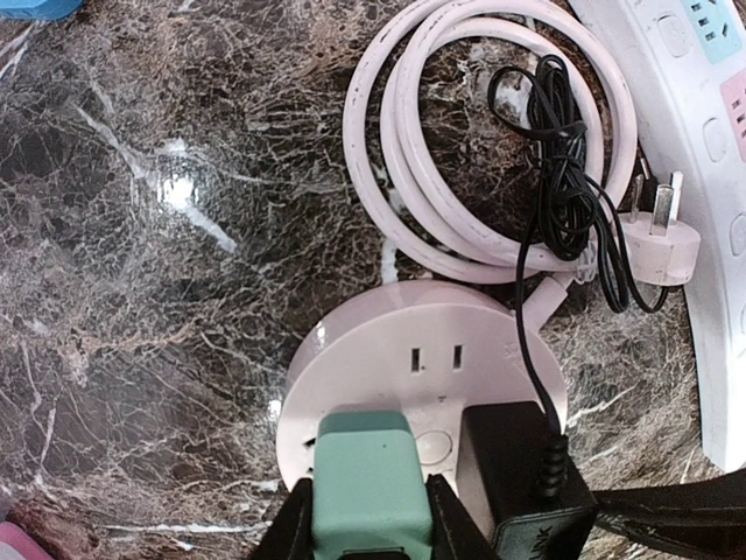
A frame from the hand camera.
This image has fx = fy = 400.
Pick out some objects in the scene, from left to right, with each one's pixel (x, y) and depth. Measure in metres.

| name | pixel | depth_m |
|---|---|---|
| pink plastic object | [429, 351] | 0.112 |
| black power adapter | [502, 461] | 0.089 |

